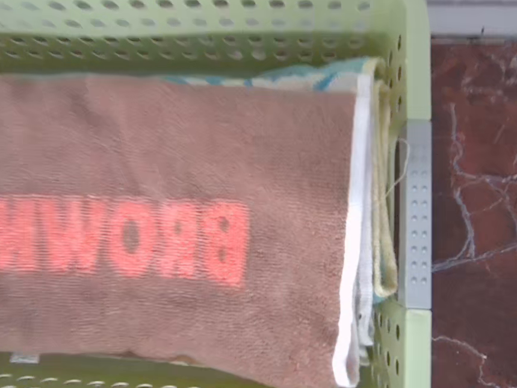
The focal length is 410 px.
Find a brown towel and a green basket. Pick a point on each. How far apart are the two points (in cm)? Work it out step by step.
Brown towel: pixel (118, 215), depth ~ 21.5 cm
Green basket: pixel (194, 22), depth ~ 22.8 cm
Offset in the image plane ~ 10.7 cm
Depth offset = 22.8 - 21.5 = 1.3 cm
Distance = sqrt(offset in the image plane**2 + depth offset**2) = sqrt(10.7**2 + 1.3**2) = 10.8 cm
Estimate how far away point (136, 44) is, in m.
0.251
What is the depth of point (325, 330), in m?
0.182
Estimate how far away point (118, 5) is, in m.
0.218
